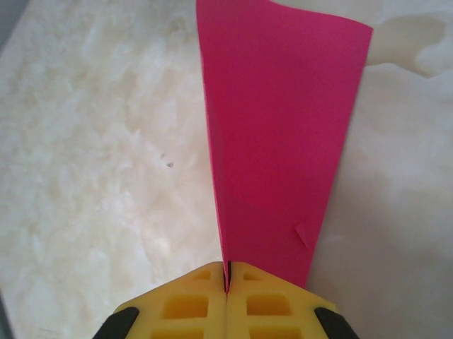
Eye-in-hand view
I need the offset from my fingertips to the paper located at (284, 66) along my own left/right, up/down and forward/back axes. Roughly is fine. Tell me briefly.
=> 0.03 meters right, 0.06 meters up and 0.08 meters forward in the gripper frame.
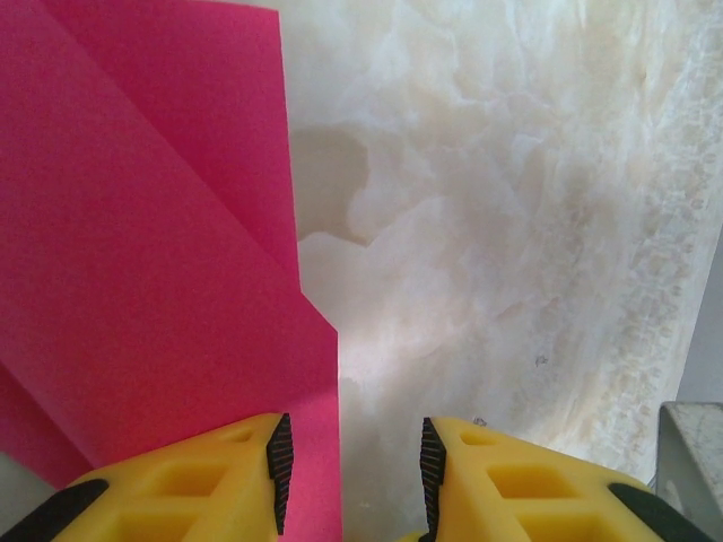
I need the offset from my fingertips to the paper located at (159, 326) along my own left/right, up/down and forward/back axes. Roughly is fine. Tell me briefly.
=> 0.03 meters left, 0.03 meters up and 0.01 meters back in the gripper frame.
